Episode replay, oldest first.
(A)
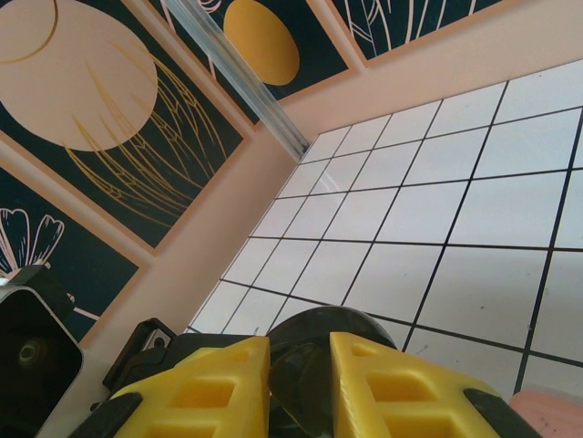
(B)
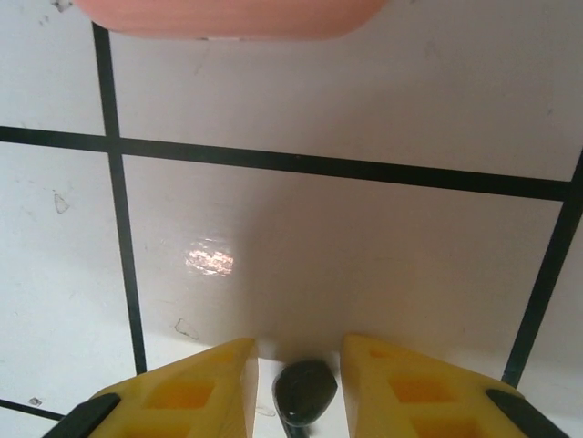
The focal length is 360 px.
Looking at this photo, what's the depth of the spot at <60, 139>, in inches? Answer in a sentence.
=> It's roughly 3.5 in from the lens.
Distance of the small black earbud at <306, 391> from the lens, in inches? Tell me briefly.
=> Maybe 3.5 in.
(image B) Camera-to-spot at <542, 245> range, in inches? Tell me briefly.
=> About 2.9 in.
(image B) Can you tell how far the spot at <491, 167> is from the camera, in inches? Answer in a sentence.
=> That's 2.8 in.
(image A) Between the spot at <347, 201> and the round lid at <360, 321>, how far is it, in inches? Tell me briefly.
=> Just about 19.0 in.
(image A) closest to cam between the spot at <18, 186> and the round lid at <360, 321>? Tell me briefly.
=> The round lid at <360, 321>, by the look of it.
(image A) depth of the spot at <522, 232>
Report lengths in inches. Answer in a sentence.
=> Its depth is about 13.7 in.
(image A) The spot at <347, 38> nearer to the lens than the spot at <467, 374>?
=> No.
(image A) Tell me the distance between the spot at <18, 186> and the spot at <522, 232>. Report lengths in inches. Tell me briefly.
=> Somewhere around 26.8 in.
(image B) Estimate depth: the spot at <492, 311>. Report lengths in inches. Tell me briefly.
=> Around 3.2 in.
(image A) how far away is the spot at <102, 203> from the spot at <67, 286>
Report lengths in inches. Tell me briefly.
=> 5.8 in or so.
